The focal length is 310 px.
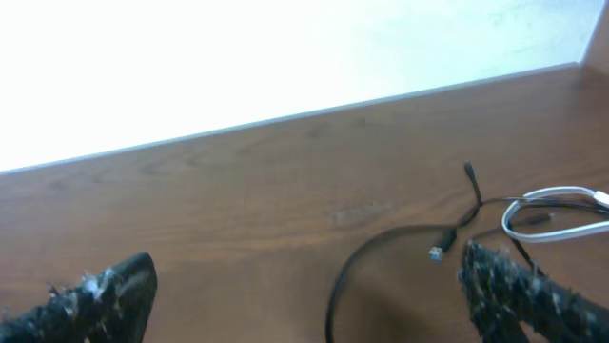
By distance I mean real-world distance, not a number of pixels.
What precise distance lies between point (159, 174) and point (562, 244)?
60.2 centimetres

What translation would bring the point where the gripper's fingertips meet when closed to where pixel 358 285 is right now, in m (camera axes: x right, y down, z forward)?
(0.061, 0.089, 0.237)

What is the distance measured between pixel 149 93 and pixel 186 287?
1.365ft

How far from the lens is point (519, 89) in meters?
0.589

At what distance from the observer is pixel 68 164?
2.215 ft

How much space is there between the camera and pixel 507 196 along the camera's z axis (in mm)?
390

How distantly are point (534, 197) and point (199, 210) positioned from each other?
1.500ft

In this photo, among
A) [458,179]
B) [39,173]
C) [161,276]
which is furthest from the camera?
[39,173]

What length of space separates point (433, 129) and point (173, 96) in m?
0.502

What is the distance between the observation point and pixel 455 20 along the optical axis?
57.3cm

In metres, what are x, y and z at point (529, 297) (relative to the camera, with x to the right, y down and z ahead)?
(0.051, 0.028, 0.068)

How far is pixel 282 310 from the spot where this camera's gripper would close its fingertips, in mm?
258

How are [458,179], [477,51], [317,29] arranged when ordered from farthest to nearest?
[477,51] > [317,29] > [458,179]

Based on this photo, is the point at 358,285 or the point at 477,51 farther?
the point at 477,51

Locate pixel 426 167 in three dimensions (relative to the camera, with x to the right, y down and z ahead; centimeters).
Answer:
(18.7, -0.4, 46.2)

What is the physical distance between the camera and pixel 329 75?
0.623 metres

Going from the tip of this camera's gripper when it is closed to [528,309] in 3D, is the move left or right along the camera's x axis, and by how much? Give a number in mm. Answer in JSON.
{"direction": "right", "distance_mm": 51}

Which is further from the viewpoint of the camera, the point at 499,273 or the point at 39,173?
the point at 39,173

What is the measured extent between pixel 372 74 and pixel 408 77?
77 millimetres

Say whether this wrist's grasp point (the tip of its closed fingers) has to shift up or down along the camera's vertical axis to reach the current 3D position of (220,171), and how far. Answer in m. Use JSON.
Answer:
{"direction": "up", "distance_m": 0.033}

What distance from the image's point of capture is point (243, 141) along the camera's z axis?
616mm

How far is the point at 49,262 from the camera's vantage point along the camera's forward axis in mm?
442

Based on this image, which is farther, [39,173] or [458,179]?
[39,173]

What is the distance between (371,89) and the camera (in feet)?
2.117

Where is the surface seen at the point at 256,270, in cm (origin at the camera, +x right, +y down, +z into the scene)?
(-5.4, 12.0, 37.1)

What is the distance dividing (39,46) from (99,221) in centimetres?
33.9

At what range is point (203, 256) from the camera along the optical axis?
0.401m
